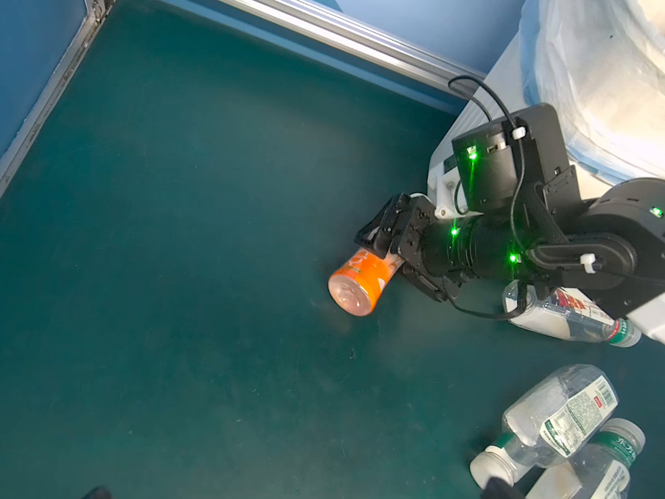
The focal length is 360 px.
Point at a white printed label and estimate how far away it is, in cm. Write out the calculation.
Location: (588, 409)
Edge pixels: (567, 401), (595, 429)
Size in the image = √((595 - 567)² + (429 - 401)²) = 40 px
Real size ≈ 4.4 cm
Depth = focal length · real size / size in the image = 360 · 4.4 / 40 = 39.6 cm
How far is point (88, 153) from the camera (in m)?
0.427
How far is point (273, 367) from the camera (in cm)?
39.7
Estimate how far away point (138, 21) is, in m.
0.520
